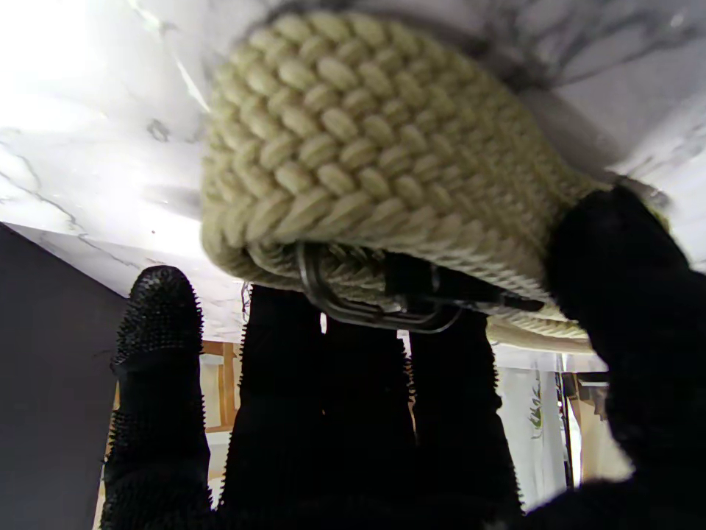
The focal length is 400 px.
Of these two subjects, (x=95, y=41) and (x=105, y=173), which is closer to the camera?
(x=95, y=41)

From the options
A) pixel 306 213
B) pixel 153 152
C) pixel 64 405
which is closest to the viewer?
pixel 306 213

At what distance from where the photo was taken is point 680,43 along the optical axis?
6.3cm

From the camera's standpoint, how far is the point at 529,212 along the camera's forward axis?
2.82 inches

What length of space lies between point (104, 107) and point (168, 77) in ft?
0.062

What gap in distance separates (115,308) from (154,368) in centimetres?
17.0

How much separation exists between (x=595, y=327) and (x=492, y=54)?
4.8 centimetres

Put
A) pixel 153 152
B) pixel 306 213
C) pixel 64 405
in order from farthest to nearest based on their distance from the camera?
pixel 64 405, pixel 153 152, pixel 306 213

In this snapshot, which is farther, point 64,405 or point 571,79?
point 64,405

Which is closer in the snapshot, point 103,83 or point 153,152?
point 103,83

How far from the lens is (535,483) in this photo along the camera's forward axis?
4.072ft

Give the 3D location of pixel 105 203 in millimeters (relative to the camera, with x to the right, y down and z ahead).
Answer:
(-77, -19, 126)

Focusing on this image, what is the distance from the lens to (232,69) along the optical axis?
6.4 centimetres

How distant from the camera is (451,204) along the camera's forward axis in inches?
2.35

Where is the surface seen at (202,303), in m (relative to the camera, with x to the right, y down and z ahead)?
(-0.101, 0.026, 0.270)

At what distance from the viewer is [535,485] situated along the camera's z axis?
4.069ft

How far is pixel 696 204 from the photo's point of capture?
0.377 ft

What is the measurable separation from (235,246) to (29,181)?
8.7 cm

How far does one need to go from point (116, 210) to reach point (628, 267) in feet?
0.456

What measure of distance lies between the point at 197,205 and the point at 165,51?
0.062 metres

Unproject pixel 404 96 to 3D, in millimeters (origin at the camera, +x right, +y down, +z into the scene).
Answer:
(7, -24, 58)

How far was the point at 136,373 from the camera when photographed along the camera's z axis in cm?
10.4

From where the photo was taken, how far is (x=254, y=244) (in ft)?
0.207
